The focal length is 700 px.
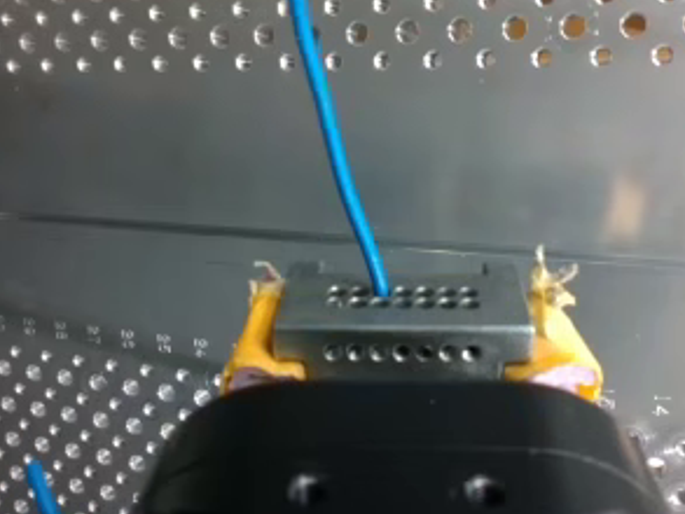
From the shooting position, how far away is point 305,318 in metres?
0.115

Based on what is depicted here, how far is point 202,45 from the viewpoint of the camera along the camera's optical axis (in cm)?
29.6

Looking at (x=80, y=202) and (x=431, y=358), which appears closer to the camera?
(x=431, y=358)

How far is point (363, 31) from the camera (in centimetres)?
27.0

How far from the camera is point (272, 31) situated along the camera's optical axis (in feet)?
0.933

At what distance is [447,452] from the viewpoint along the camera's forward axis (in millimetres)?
76

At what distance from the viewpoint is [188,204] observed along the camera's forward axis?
31.6cm

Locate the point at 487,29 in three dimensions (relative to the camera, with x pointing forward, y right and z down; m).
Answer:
(0.250, 0.052, -0.082)

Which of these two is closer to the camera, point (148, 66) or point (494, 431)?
point (494, 431)

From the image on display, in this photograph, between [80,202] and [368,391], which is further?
[80,202]

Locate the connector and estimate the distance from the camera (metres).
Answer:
[400,318], 0.113 metres

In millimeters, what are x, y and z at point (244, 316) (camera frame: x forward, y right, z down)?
(316, -44, 27)

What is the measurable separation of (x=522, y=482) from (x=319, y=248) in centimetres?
22.7

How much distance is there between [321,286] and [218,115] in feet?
0.637

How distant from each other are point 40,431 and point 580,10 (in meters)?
0.329

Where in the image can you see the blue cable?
[333,143]

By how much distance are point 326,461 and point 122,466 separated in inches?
12.51

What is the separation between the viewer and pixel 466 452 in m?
0.076

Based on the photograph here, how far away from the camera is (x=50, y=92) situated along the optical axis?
0.332 meters
